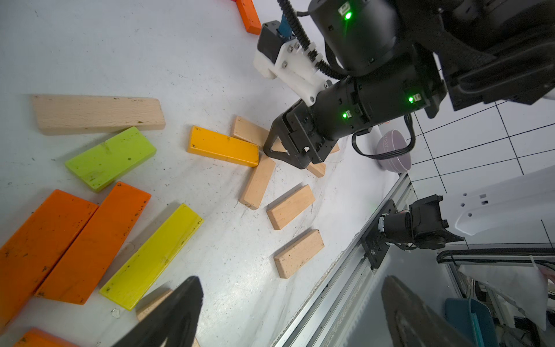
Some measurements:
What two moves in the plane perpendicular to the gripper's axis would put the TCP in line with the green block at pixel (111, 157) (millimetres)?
left by 160 millimetres; up by 21 millimetres
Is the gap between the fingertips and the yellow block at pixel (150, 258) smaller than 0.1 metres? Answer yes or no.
no
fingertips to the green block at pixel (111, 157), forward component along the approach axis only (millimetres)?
102 millimetres
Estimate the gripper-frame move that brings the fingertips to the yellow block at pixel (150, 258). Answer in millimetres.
left by 124 millimetres; down by 56 millimetres; forward by 64 millimetres
